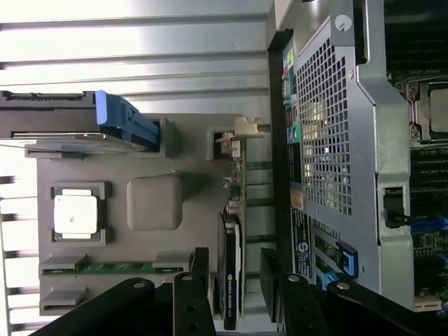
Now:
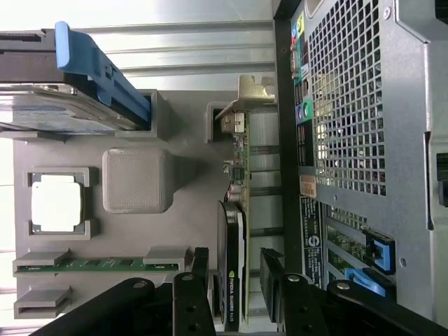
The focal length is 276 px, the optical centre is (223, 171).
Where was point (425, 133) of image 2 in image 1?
[375, 173]
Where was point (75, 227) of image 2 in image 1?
[92, 235]
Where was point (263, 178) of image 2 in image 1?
[258, 190]
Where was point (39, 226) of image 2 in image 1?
[60, 234]
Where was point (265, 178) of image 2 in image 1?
[260, 191]
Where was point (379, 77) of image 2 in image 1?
[347, 121]
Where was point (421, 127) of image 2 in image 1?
[372, 168]
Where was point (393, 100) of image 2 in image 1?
[355, 142]
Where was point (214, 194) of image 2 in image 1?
[214, 205]
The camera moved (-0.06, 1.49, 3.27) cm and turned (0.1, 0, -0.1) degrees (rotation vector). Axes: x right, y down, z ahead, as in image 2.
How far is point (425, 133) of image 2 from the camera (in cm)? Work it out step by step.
In image 1: (375, 173)
Lens distortion: small
Corrected for the turn = (375, 173) rotated by (-0.1, 0, 0.1) degrees = (375, 174)
Parallax in x = 375 - 425 = -50 px
Pixels from centre = 375 - 223 = 152 px
Depth = (focal length * move right - pixels from centre * move ahead) / parallax = (276 * (-0.06) - 152 * 3.27) / (-50) = (-16.56 - 497.04) / (-50) = -513.6 / (-50) = 10.3 cm
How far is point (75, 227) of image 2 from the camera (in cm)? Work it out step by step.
In image 1: (92, 235)
Lens distortion: small
Corrected for the turn = (92, 235) rotated by (-0.1, 0, 0.1) degrees = (92, 235)
Parallax in x = 92 - 75 = 17 px
Pixels from centre = 92 - 223 = -131 px
Depth = (focal length * move right - pixels from centre * move ahead) / parallax = (276 * (-0.06) - (-131) * 3.27) / 17 = (-16.56 - (-428.37)) / 17 = 411.81 / 17 = 24.2 cm
